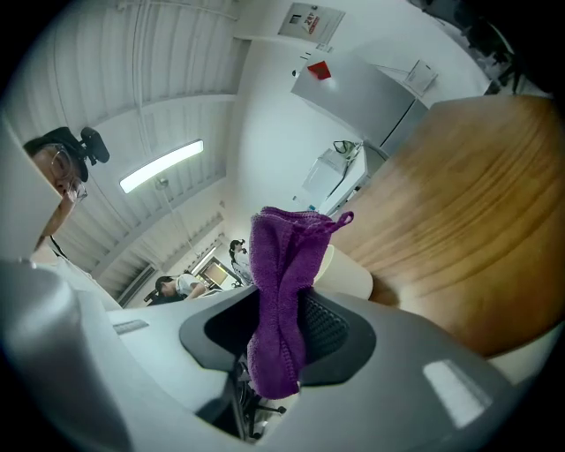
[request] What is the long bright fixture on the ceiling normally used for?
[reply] Lighting the room
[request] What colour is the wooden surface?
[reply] Brown
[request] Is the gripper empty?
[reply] No, it is holding a cloth.
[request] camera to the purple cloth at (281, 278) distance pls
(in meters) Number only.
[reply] 0.1
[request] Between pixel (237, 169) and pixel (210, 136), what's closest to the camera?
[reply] pixel (210, 136)
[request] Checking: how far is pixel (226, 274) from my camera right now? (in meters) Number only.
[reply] 4.3
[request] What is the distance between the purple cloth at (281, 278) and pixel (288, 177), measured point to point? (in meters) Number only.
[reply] 2.3
